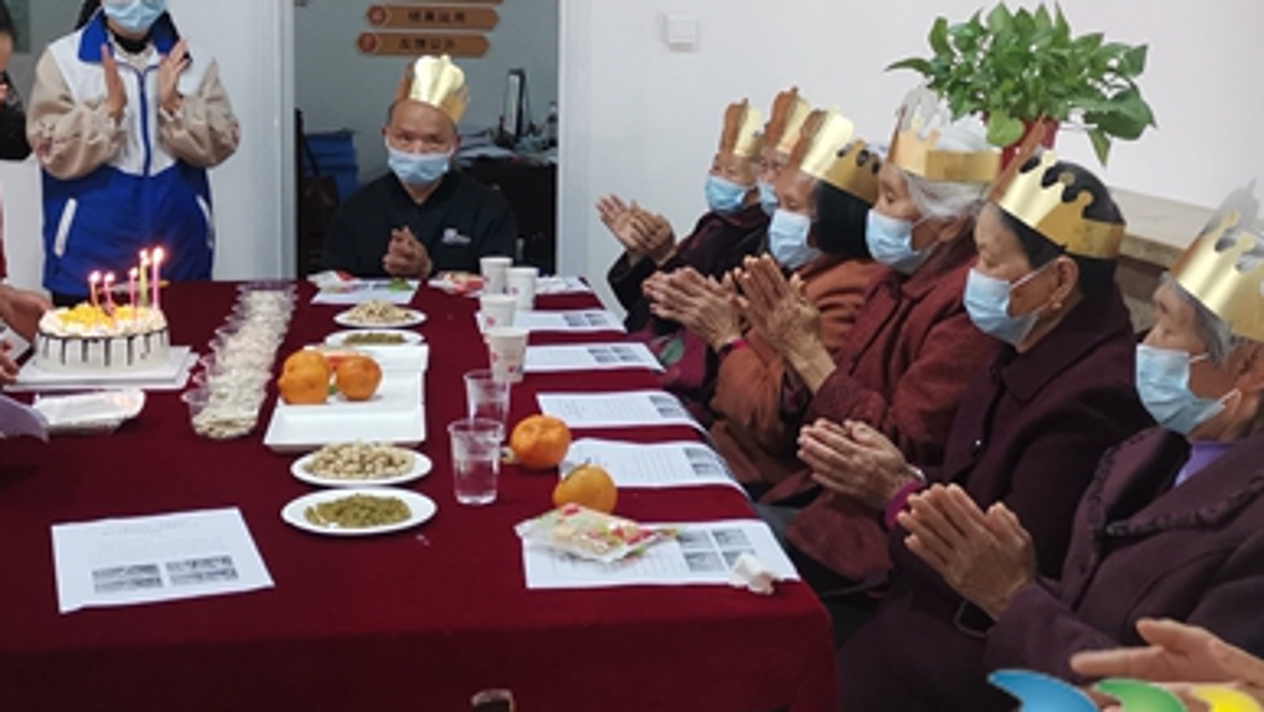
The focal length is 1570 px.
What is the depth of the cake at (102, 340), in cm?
273.5
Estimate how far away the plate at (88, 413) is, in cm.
235.7
